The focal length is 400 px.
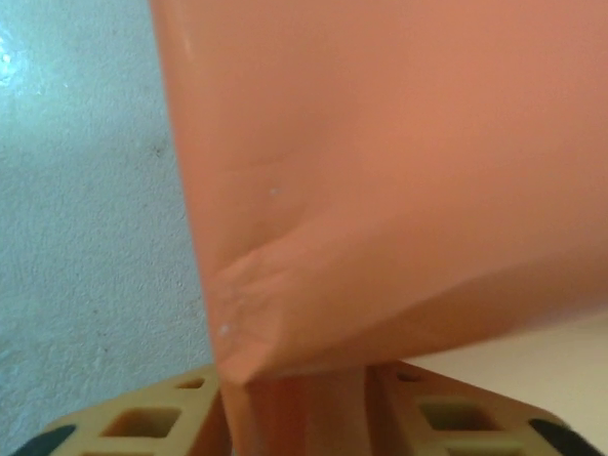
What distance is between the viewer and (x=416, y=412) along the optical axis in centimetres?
6.7

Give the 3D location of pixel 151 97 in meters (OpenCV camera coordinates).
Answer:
(-0.046, -0.039, 0.120)

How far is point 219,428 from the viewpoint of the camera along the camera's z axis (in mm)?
77

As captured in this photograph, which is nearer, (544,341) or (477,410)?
(477,410)

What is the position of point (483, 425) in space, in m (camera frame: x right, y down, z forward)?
(0.030, 0.034, 0.068)

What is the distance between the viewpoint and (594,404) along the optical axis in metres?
0.11

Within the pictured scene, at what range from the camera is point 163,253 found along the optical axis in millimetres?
112

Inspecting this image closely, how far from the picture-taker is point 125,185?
0.12 meters

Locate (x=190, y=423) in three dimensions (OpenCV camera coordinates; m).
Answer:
(-0.019, 0.032, 0.065)

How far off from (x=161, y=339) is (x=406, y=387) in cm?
6.6

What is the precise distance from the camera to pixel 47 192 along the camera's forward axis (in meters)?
0.11

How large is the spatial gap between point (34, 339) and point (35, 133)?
2.37 inches

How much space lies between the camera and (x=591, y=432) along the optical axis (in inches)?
4.13

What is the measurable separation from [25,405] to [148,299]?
4.2 centimetres

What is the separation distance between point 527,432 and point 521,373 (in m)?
0.05

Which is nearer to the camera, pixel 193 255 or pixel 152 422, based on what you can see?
pixel 152 422

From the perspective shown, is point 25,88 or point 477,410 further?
point 25,88

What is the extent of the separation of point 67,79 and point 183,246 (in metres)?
0.07

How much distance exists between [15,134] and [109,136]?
0.093ft

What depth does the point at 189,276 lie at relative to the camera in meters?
0.11

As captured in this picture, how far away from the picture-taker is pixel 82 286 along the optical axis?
109mm
